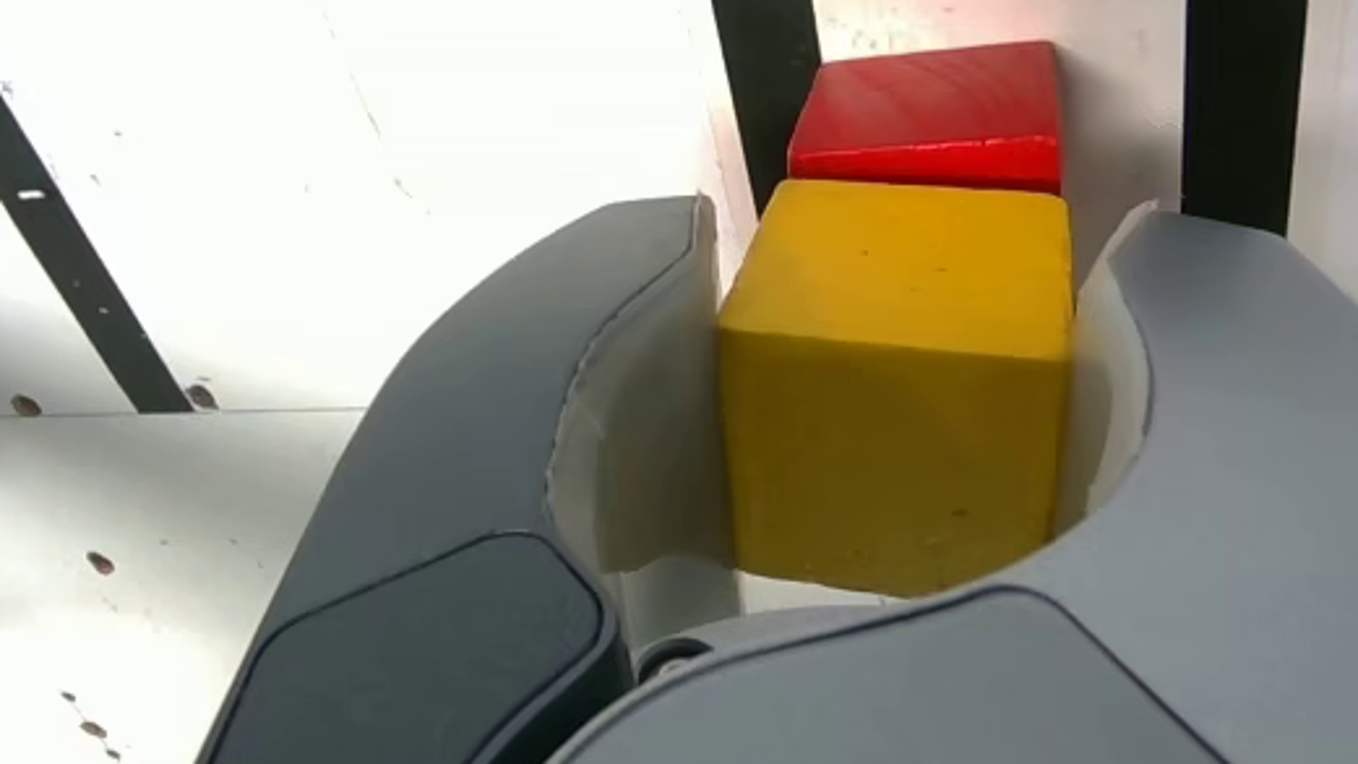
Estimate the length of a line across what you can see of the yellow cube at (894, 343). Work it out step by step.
Real span ≈ 5.3 cm
Opposite edges: (880, 590), (903, 186)
Apparent span = sqrt((903 - 880)^2 + (590 - 186)^2) = 405 px
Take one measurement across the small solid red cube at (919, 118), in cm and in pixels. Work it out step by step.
Real span ≈ 3.9 cm
Opposite edges: (801, 118), (1056, 118)
Apparent span = 1056 - 801 = 255 px
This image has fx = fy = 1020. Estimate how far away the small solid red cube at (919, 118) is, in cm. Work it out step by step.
Depth = focal length * real span / apparent span = 1020 * 3.9 / 255 = 15.6 cm
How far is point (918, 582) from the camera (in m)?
0.125
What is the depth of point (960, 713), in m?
0.056
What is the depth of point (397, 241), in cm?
22.9
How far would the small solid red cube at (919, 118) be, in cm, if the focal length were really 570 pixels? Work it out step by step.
Depth = focal length * real span / apparent span = 570 * 3.9 / 255 = 8.7 cm
